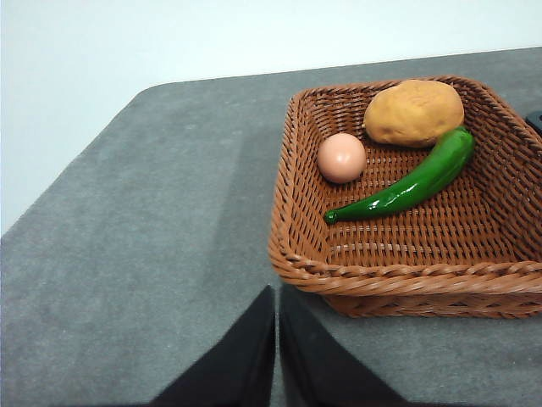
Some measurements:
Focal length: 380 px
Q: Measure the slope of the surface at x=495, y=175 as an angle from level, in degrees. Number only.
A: 66
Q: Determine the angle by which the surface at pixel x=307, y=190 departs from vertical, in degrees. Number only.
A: 23
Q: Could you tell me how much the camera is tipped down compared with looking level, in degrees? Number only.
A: 35
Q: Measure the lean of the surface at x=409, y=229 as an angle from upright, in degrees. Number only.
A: 87
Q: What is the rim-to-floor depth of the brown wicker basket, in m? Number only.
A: 0.052
